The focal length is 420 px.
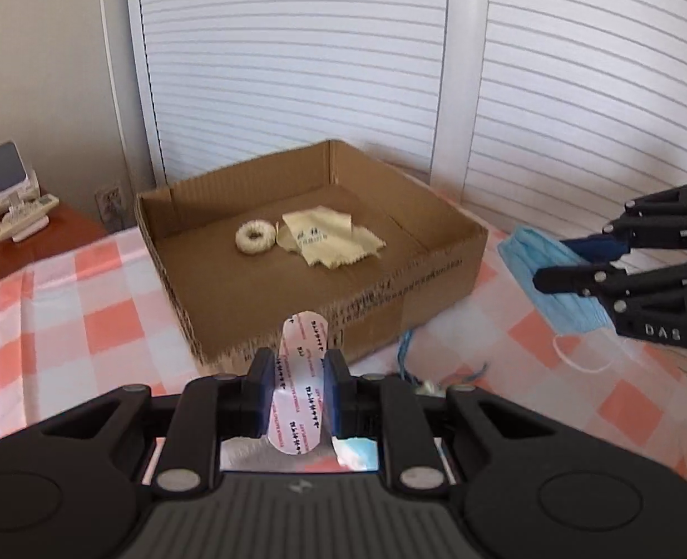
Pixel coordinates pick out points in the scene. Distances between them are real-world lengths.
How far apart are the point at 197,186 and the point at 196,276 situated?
107 mm

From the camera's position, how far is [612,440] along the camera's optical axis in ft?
0.862

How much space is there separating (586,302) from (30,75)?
3.292 feet

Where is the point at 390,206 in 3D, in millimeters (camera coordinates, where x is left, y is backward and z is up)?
(-52, -446, 79)

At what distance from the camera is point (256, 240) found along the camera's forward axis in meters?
0.404

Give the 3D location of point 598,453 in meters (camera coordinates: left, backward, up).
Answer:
(-0.049, -0.062, -0.033)

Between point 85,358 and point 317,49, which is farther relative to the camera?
point 317,49

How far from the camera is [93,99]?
0.780 m

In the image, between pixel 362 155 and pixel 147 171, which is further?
pixel 147 171

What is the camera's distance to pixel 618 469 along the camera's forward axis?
0.187 feet

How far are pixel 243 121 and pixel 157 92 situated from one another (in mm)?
284

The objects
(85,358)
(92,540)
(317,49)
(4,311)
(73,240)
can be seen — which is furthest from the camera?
(317,49)

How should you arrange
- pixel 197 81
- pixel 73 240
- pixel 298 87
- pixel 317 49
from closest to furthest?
pixel 73 240 → pixel 317 49 → pixel 298 87 → pixel 197 81

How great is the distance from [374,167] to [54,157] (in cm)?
77.8

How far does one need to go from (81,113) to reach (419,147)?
765 mm

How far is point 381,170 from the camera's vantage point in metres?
0.436

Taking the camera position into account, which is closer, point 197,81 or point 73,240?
point 73,240

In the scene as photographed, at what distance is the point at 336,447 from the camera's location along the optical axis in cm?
24.8

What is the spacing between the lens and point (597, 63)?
1.179 feet

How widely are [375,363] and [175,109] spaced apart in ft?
2.588

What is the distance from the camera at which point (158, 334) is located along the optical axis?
33.9 cm

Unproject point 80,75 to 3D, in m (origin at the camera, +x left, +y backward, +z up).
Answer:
(0.589, -0.721, 0.465)

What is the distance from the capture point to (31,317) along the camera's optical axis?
1.092ft
